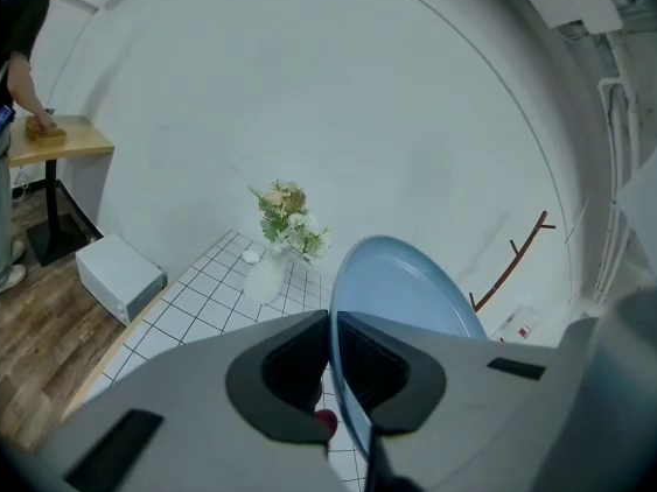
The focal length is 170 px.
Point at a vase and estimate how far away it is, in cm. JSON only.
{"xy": [265, 278], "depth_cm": 41.6}
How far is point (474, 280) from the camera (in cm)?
90.5
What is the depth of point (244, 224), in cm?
69.5
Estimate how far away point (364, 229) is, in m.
0.740
